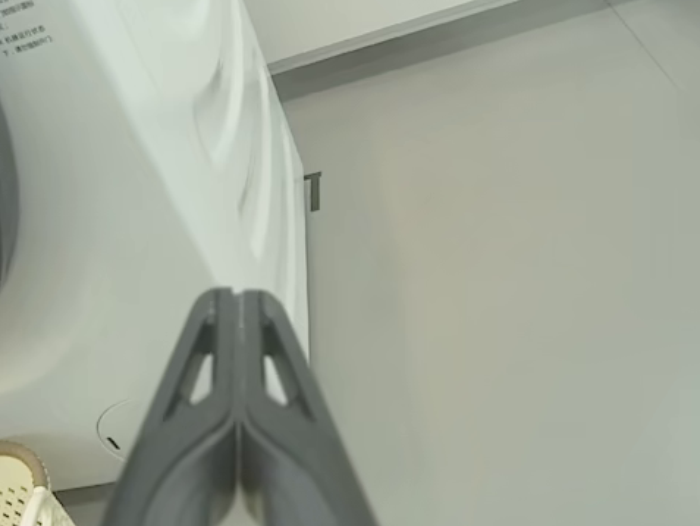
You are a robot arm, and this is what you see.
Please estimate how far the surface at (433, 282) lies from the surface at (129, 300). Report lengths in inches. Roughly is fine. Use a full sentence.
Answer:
The Euclidean distance from the surface at (433, 282) to the surface at (129, 300) measures 14in.
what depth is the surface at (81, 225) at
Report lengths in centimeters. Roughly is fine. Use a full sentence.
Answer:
From the viewpoint of this photo, the surface at (81, 225) is 40cm away.
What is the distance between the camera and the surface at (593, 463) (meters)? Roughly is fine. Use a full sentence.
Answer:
From the viewpoint of this photo, the surface at (593, 463) is 0.56m away.
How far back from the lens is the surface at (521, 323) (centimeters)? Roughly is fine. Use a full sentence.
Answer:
From where the picture was taken, the surface at (521, 323) is about 66cm away.
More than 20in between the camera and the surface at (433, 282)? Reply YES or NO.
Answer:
YES.
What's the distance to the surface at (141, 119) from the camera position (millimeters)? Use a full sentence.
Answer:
The surface at (141, 119) has a depth from the camera of 367mm.
